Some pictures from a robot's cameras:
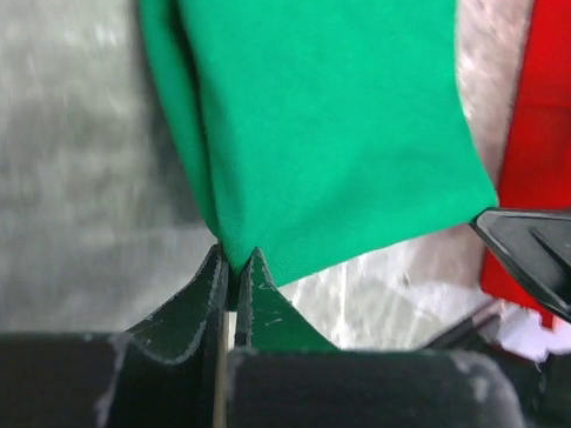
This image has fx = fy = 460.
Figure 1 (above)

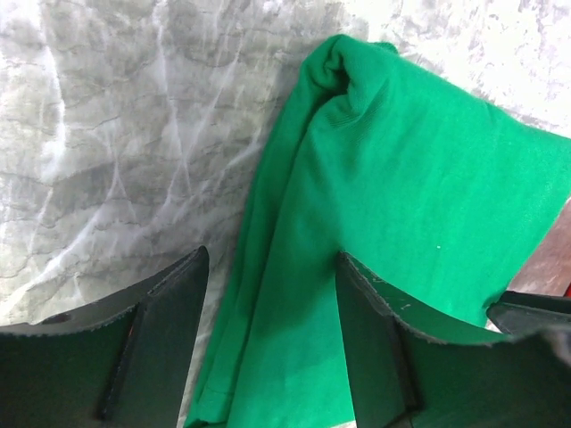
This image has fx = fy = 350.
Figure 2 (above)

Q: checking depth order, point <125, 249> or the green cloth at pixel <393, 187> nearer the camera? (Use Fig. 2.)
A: point <125, 249>
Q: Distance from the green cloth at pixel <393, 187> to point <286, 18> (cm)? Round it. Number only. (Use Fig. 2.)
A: 8
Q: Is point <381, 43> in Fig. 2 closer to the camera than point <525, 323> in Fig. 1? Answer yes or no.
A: yes
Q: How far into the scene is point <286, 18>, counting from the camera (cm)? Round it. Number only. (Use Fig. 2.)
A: 13
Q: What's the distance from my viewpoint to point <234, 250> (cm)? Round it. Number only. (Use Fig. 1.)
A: 14
